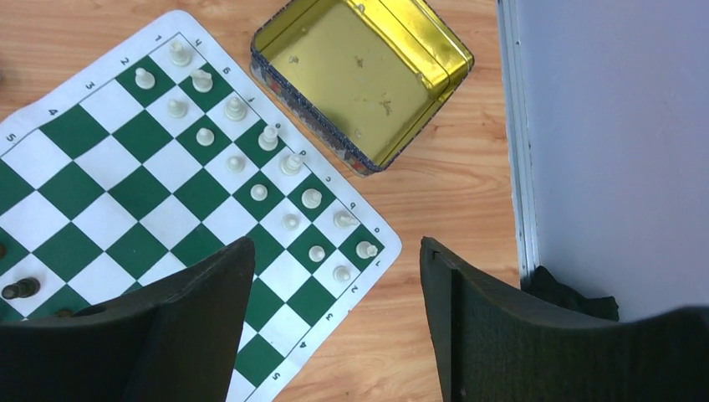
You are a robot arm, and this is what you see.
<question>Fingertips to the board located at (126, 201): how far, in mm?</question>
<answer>~260 mm</answer>
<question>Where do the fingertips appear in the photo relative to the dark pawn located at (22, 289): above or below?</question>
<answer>above</answer>
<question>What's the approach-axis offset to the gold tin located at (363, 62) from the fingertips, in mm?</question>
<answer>~292 mm</answer>
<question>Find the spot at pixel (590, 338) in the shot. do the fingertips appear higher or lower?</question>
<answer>higher</answer>
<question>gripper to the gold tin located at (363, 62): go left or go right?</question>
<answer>right</answer>
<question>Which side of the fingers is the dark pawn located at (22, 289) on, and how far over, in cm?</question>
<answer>left by 25.8 cm</answer>
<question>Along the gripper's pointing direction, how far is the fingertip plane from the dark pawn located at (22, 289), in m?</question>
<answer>~0.048 m</answer>
